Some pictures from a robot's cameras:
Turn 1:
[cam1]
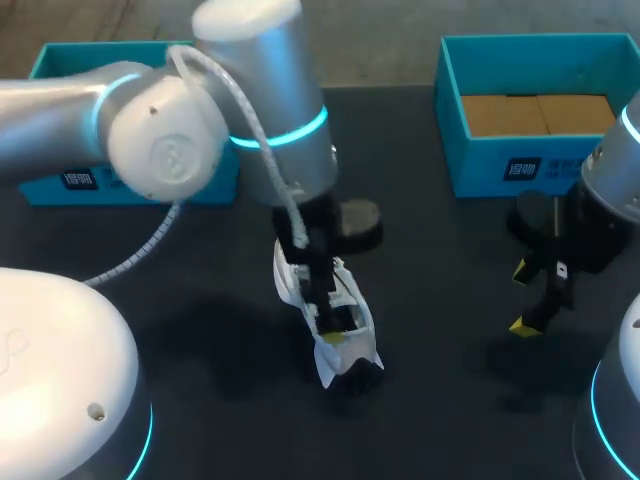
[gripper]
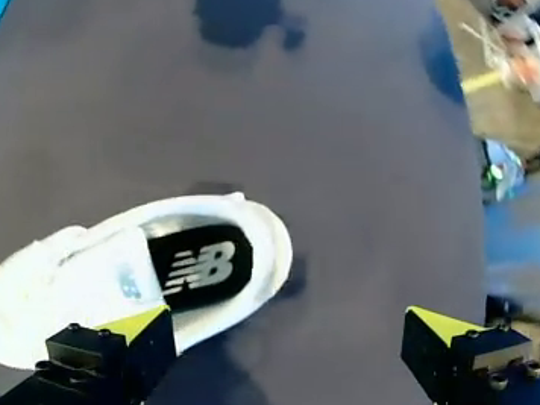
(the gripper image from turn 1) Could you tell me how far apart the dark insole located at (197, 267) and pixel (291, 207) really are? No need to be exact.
Straight-line distance, the dark insole located at (197, 267) to pixel (291, 207): 11 cm.
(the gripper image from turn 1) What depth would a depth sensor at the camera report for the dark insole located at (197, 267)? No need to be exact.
The distance from the camera to the dark insole located at (197, 267) is 23 cm.
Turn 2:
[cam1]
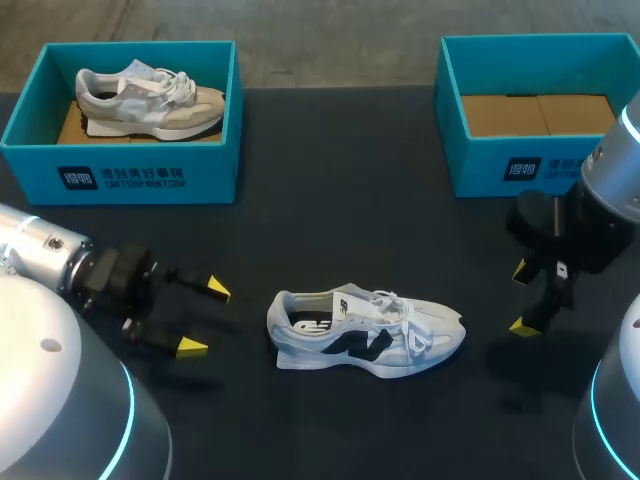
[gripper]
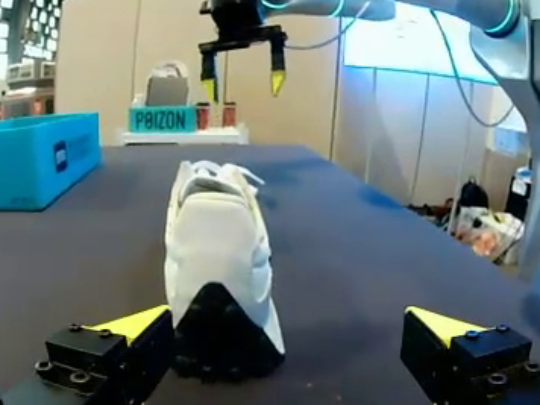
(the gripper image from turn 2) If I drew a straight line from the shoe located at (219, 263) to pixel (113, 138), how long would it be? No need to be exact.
In the real scene, the shoe located at (219, 263) and pixel (113, 138) are separated by 258 cm, point to point.
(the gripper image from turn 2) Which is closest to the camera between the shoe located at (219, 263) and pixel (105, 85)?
From the camera's viewpoint, the closer of the shoe located at (219, 263) and pixel (105, 85) is the shoe located at (219, 263).
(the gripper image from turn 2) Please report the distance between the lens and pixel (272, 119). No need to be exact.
Pixel (272, 119) appears at a camera distance of 226 cm.
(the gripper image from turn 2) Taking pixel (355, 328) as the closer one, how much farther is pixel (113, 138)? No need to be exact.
Measured from the camera, pixel (113, 138) sits behind pixel (355, 328) by 211 cm.
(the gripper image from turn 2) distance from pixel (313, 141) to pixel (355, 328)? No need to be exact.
The straight-line distance between pixel (313, 141) and pixel (355, 328) is 217 cm.
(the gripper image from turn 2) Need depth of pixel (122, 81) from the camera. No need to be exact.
The distance between the lens and pixel (122, 81) is 223 cm.
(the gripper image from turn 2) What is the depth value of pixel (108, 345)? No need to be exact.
Relative to the camera, pixel (108, 345) sits at a depth of 7 cm.
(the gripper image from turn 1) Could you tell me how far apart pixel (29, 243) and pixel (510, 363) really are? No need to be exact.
Pixel (29, 243) and pixel (510, 363) are 34 cm apart.
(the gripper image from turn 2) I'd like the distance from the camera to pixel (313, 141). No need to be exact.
The picture puts pixel (313, 141) at a depth of 234 cm.
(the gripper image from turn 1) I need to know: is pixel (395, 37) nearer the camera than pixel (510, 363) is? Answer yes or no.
no
